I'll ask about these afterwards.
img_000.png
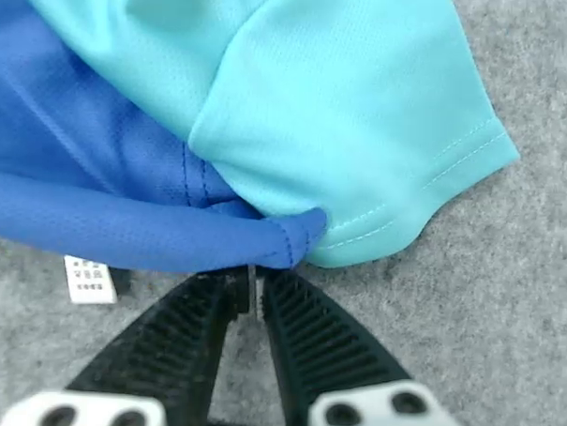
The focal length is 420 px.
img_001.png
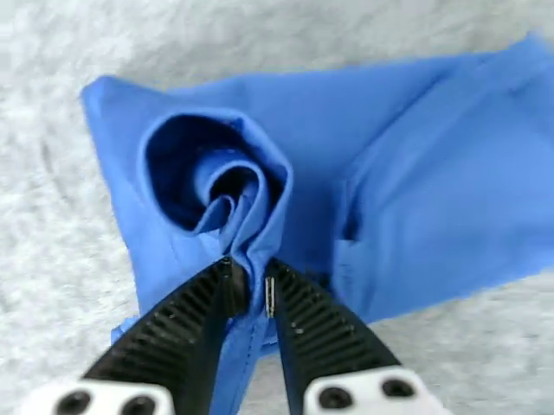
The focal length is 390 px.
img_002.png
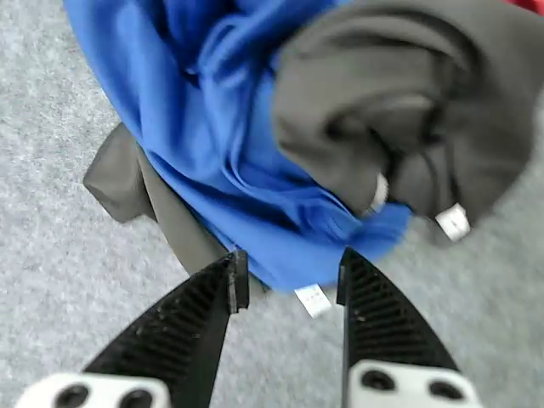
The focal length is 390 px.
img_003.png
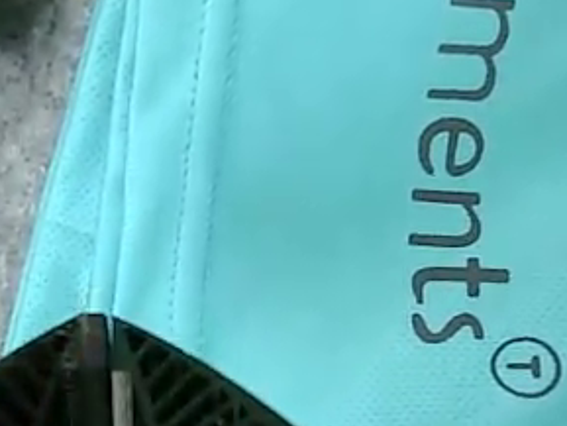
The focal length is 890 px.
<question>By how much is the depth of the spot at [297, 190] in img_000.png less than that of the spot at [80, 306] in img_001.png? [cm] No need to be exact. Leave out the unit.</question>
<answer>8</answer>
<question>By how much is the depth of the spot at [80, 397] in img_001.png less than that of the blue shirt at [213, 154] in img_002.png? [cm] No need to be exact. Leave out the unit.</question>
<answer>12</answer>
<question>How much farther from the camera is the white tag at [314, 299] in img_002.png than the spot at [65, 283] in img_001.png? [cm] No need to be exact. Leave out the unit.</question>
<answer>4</answer>
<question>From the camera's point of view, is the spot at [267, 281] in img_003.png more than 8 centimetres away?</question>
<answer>Yes.</answer>
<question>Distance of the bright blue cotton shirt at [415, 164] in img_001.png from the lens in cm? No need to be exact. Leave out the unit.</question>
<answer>18</answer>
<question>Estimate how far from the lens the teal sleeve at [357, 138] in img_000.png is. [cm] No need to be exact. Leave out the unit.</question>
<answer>13</answer>
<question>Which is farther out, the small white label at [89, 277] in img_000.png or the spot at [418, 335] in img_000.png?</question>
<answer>spot at [418, 335] in img_000.png</answer>
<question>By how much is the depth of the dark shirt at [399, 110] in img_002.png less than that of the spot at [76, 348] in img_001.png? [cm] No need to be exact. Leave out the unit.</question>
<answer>4</answer>
